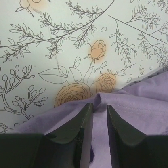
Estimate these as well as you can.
Query: Hey, is the shirt at column 160, row 111 within 11 cm of your fingertips right now? Write 1 for yes and 0 for no.
Result: 1
